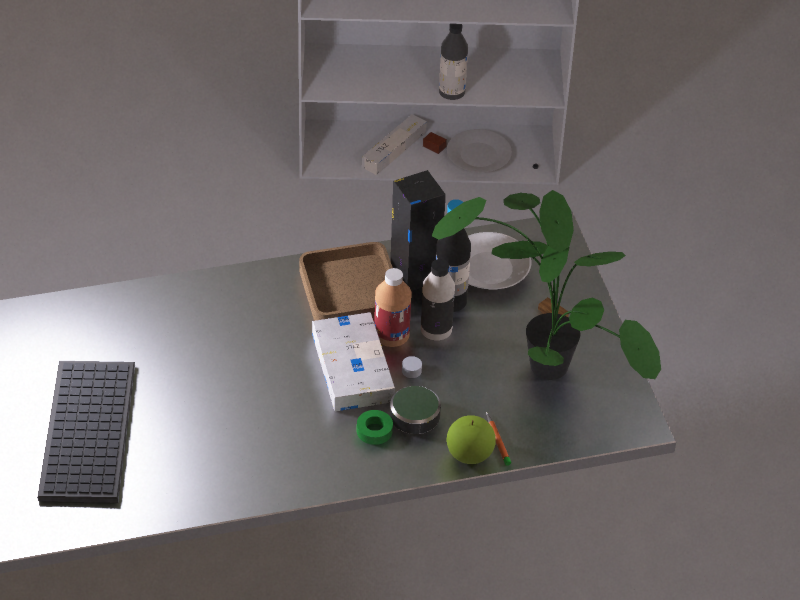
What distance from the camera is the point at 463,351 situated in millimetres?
3615

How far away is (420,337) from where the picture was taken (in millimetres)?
3635

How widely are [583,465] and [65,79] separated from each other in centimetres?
234.1

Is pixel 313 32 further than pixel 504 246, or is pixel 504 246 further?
pixel 313 32

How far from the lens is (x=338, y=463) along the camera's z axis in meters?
3.429

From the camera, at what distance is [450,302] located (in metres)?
3.576

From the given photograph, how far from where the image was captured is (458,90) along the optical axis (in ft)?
16.068

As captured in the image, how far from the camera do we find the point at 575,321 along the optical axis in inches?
135.65

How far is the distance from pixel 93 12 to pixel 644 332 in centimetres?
257.6

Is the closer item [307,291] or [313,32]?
[307,291]

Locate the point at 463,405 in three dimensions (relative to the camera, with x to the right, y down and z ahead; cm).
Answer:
(10.8, 17.9, 352.7)

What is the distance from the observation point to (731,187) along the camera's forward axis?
509.8 centimetres

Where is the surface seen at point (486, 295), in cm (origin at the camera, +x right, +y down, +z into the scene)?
(15.5, -0.8, 371.2)

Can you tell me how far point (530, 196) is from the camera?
3448 mm

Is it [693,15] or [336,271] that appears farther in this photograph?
[693,15]

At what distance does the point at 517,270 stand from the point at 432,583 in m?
0.809

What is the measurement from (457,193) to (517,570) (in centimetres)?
114.3
